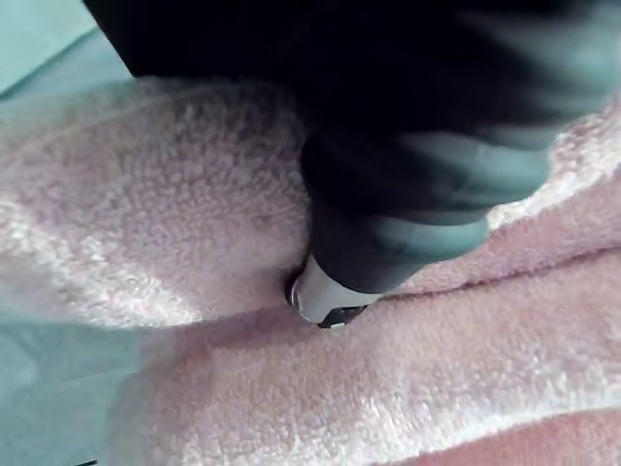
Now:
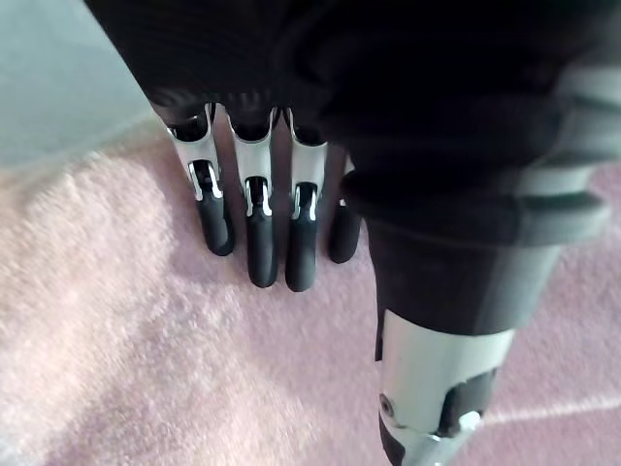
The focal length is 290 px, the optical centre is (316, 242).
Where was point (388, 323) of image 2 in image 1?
on the gripper
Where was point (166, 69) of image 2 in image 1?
on the gripper
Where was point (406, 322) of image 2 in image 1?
on the gripper
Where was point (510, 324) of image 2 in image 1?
on the gripper
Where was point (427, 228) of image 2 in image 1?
on the gripper
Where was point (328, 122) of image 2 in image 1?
on the gripper
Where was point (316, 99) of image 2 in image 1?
on the gripper
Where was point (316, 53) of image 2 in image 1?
on the gripper
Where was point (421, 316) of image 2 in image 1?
on the gripper
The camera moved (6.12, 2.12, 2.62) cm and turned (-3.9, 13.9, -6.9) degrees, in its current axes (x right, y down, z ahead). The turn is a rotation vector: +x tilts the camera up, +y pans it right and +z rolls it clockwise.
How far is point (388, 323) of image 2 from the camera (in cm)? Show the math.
In image 1: it moves with the camera, so can't triangulate
Depth ≈ 7.5 cm
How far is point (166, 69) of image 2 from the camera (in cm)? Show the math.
In image 1: it moves with the camera, so can't triangulate
Depth ≈ 6.5 cm
